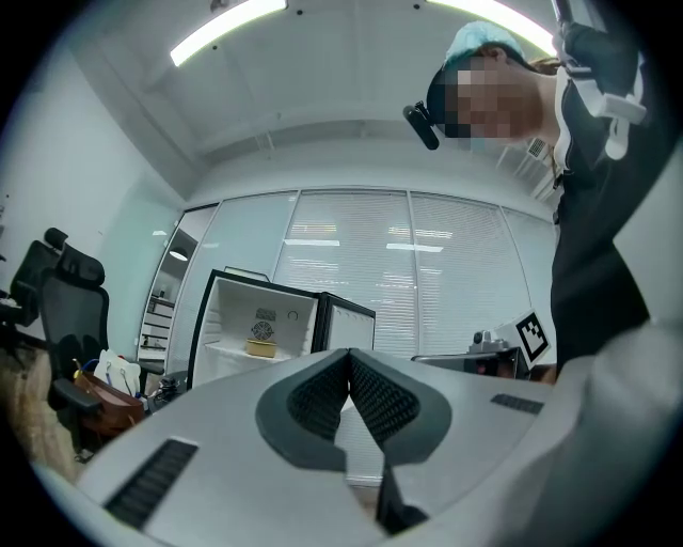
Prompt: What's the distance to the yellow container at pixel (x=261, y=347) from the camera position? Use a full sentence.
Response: From the lens, the yellow container at pixel (x=261, y=347) is about 50.2 centimeters away.

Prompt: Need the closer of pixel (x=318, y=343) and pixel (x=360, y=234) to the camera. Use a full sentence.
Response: Comparing pixel (x=318, y=343) with pixel (x=360, y=234), the nearer to the camera is pixel (x=318, y=343).

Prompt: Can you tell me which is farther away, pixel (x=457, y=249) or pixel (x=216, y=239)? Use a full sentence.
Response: Seen from the camera, of pixel (x=457, y=249) and pixel (x=216, y=239) the further one is pixel (x=216, y=239).

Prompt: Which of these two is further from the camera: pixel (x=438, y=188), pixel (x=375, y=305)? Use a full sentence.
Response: From the camera's viewpoint, the farther of pixel (x=438, y=188) and pixel (x=375, y=305) is pixel (x=438, y=188).

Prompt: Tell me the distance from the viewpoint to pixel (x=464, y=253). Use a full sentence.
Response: From the viewpoint of this photo, pixel (x=464, y=253) is 116.0 centimeters away.

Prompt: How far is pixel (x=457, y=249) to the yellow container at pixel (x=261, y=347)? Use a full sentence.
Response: The 3D distance between pixel (x=457, y=249) and the yellow container at pixel (x=261, y=347) comes to 147.6 centimeters.

